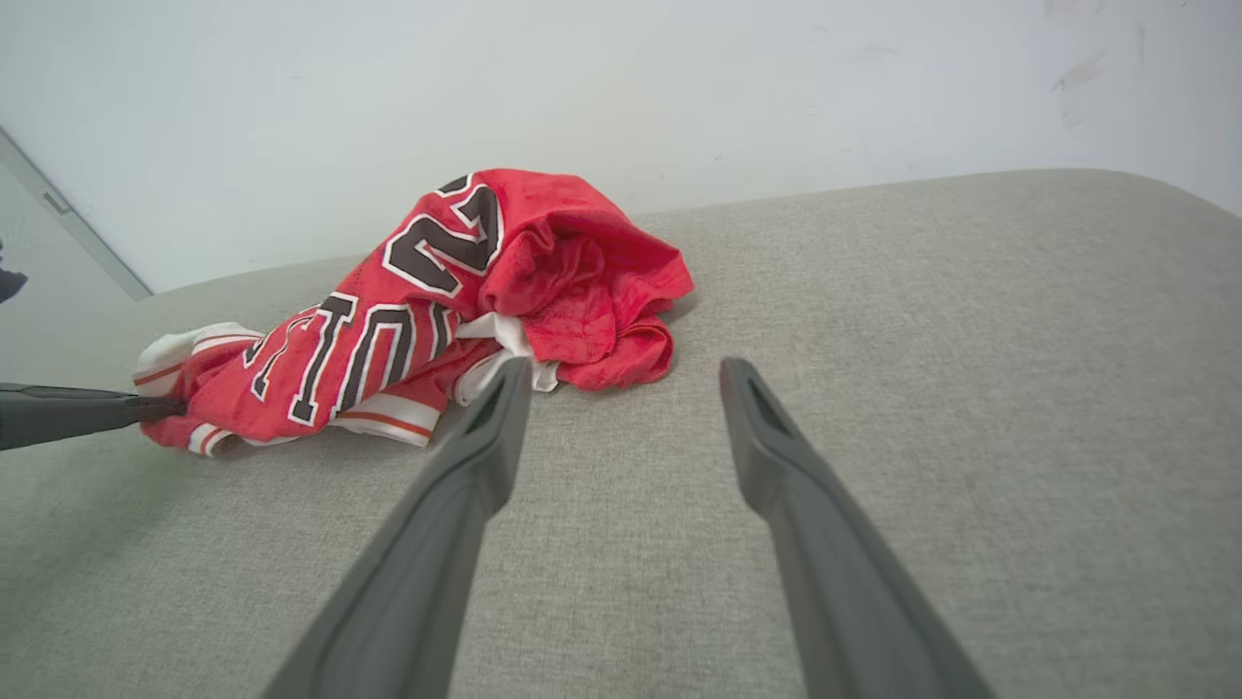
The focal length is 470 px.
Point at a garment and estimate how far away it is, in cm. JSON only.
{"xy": [388, 331], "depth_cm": 20.3}
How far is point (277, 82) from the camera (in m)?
0.566
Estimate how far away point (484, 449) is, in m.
0.080
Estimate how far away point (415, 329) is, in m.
0.210
